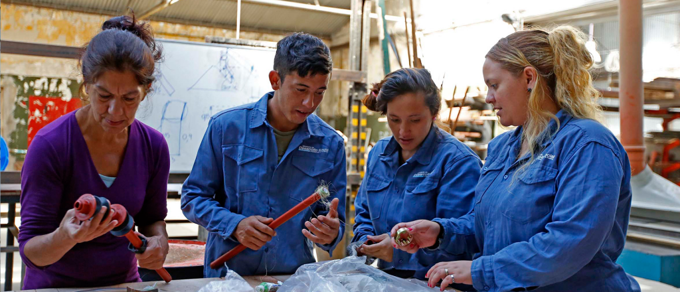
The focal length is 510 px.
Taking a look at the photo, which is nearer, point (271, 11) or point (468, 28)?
point (468, 28)

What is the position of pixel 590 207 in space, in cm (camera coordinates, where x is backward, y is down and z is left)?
(-126, 15, -62)

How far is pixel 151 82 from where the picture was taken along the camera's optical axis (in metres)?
1.59

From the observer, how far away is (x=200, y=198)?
1.77 meters

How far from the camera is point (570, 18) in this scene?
6691 millimetres

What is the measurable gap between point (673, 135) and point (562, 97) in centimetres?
458

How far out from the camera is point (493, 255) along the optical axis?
1.44m

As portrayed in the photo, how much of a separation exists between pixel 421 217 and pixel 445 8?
751cm

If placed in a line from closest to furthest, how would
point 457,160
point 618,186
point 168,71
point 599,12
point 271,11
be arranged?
1. point 618,186
2. point 457,160
3. point 168,71
4. point 599,12
5. point 271,11

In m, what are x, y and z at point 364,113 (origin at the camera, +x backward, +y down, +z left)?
(-6.19, -0.39, -0.30)

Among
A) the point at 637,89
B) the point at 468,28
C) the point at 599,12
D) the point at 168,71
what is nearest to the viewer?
the point at 637,89

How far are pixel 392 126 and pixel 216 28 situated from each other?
28.3ft

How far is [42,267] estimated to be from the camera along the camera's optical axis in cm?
145

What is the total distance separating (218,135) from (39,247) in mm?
674

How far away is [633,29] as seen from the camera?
354cm

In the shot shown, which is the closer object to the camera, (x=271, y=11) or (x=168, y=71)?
(x=168, y=71)

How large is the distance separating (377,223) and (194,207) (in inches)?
27.6

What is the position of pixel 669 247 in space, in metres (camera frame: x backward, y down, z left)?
(-3.53, 0.70, -2.26)

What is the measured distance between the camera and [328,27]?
10.9 metres

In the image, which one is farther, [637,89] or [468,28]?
[468,28]

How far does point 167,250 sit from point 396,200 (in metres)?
0.85

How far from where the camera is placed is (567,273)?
1.31 m

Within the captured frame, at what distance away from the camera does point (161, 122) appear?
421 cm
